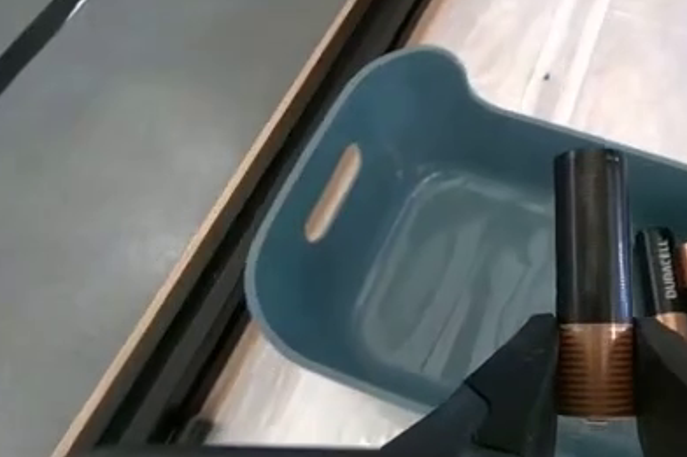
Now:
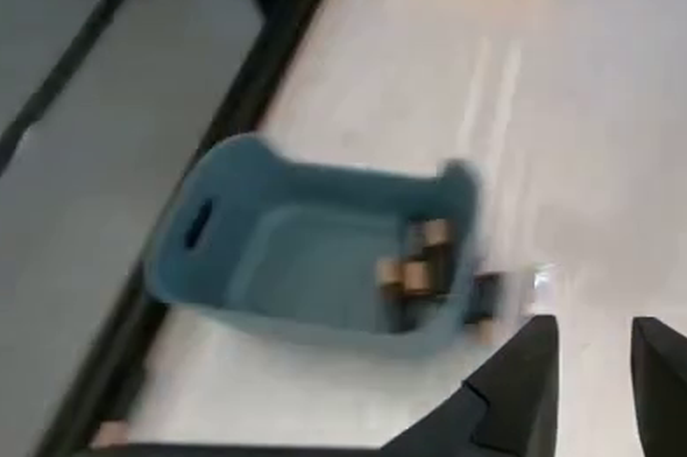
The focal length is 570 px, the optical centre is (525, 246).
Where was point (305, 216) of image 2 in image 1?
[483, 194]
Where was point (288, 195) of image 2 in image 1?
[462, 156]
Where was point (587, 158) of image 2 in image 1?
out of view
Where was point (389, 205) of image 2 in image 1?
[629, 203]
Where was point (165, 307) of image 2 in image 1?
[247, 312]
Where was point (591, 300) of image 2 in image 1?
out of view
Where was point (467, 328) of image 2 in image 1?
out of view
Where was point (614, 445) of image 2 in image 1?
out of view
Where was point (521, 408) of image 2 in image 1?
on the gripper
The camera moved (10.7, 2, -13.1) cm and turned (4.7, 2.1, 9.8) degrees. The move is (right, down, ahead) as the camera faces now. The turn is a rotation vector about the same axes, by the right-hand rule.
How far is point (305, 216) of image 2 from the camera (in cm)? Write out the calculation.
In image 1: (483, 194)
Lens distortion: small
Corrected for the turn = (483, 194) rotated by (-4.7, -2.1, -9.8) degrees = (458, 250)
Disparity in x = 458 - 305 = 153 px
Pixels from centre = 458 - 525 = -67 px
Depth = (focal length × move right - pixels from centre × move ahead) / disparity = (570 × 10.7 - (-67) × (-13.1)) / 153 = (6099 - 877.7) / 153 = 5221.3 / 153 = 34.1 cm
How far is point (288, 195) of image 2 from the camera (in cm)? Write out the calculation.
In image 1: (462, 156)
Lens distortion: small
Corrected for the turn = (462, 156) rotated by (-4.7, -2.1, -9.8) degrees = (431, 217)
Disparity in x = 431 - 288 = 143 px
Pixels from centre = 431 - 525 = -94 px
Depth = (focal length × move right - pixels from centre × move ahead) / disparity = (570 × 10.7 - (-94) × (-13.1)) / 143 = (6099 - 1231.4) / 143 = 4867.6 / 143 = 34.0 cm
